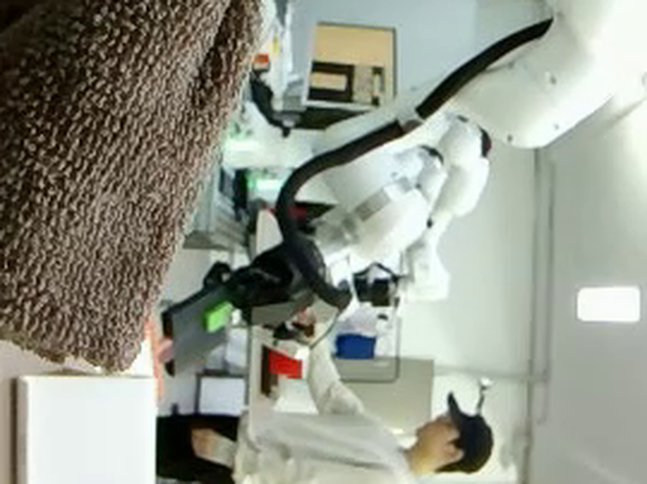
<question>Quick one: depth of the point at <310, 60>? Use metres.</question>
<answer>It's 3.20 m away.</answer>
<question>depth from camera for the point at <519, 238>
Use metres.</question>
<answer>About 5.16 m.</answer>
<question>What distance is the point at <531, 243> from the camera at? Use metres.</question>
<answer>The camera is 5.15 m from the point at <531, 243>.</answer>
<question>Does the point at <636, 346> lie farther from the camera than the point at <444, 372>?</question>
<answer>No</answer>
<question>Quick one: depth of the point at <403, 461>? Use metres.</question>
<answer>Roughly 2.51 m.</answer>
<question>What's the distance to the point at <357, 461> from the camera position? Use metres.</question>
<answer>Somewhere near 2.46 m.</answer>
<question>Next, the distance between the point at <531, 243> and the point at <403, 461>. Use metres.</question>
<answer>Close to 2.90 m.</answer>
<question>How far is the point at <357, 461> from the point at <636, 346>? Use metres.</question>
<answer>Looks like 2.00 m.</answer>
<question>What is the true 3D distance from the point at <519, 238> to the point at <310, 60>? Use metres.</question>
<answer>About 2.40 m apart.</answer>
